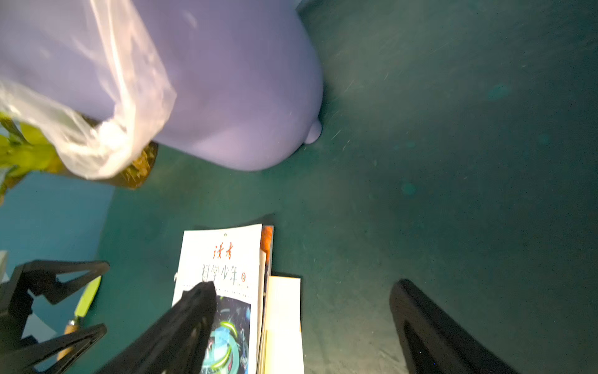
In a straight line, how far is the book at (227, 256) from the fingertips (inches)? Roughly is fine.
10
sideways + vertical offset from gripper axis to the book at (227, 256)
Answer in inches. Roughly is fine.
left by 4, then down by 6
